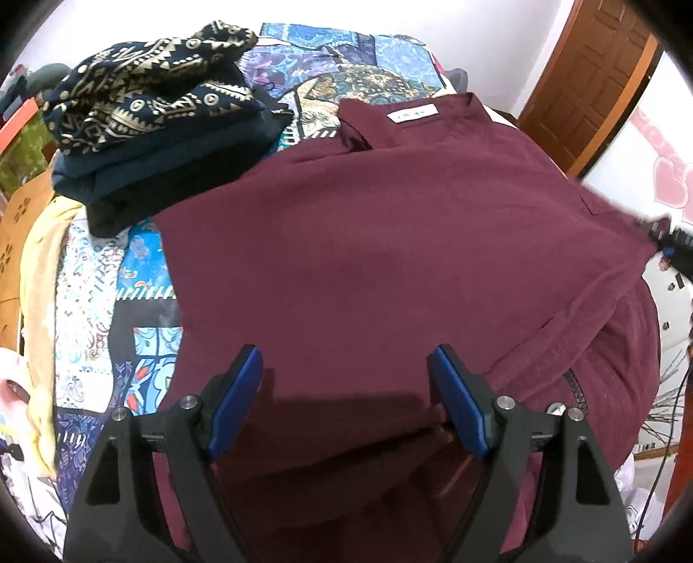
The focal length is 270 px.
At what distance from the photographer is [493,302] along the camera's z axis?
0.433 feet

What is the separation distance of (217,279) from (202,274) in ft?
0.05

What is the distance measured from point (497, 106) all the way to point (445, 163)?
217.6 cm

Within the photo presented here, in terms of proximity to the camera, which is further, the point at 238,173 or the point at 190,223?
the point at 238,173

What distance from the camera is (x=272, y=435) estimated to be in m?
0.11

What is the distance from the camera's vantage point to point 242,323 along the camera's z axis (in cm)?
15.9

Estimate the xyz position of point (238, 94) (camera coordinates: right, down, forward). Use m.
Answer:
(-0.088, -0.153, 0.163)

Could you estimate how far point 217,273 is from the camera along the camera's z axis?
17.6 cm

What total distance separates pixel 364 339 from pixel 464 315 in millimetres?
56

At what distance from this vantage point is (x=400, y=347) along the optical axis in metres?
0.13

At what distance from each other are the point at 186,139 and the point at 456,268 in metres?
0.24

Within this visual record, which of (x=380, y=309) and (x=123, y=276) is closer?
(x=380, y=309)

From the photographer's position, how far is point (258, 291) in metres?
0.17

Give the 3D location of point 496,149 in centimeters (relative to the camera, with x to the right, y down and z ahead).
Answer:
(16.5, -14.7, 23.3)

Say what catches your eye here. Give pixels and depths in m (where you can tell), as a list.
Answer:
- small white label (411, 114): 0.250 m
- wooden door (593, 82)
- large maroon shirt (367, 242): 0.164 m
- patchwork quilt (142, 312): 0.196 m

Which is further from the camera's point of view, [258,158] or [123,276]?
[258,158]

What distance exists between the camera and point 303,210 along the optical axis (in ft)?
0.60

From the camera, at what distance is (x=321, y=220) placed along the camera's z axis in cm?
17.6
